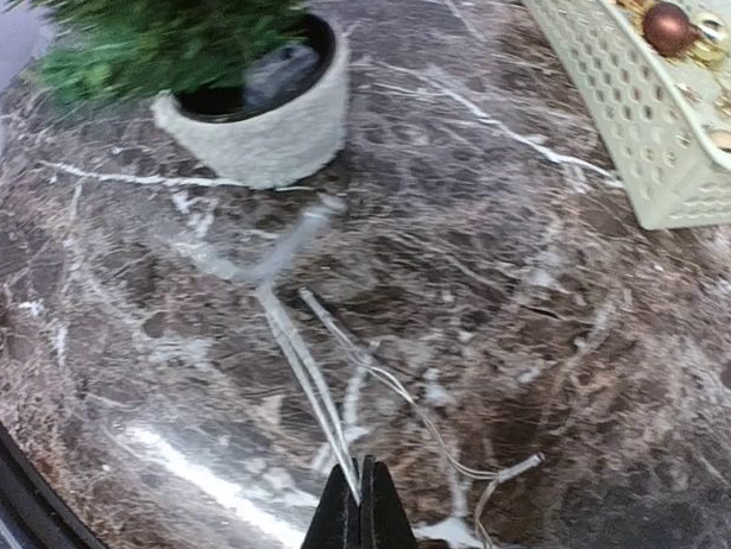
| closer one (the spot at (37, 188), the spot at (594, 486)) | The spot at (594, 486). |
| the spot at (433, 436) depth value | 174 mm. |
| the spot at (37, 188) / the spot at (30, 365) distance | 162 mm. |
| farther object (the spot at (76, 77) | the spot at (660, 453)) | The spot at (660, 453). |
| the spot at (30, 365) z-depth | 205 mm. |
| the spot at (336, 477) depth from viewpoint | 83 mm. |
